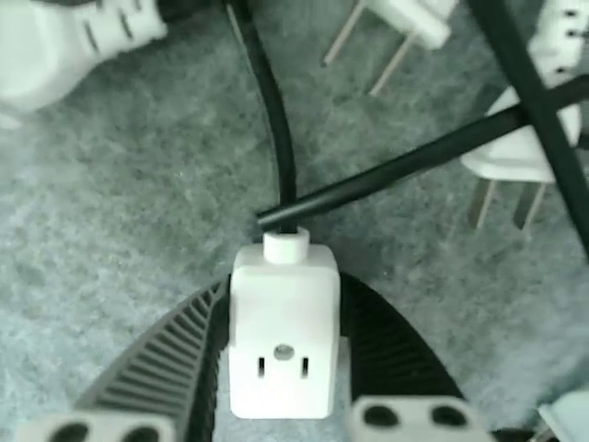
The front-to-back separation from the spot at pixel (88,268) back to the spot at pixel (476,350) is three centimetres.
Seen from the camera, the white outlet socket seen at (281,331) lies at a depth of eleven centimetres.
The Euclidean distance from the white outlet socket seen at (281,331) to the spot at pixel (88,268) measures six centimetres.
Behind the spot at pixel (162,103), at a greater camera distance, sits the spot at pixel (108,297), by three centimetres.
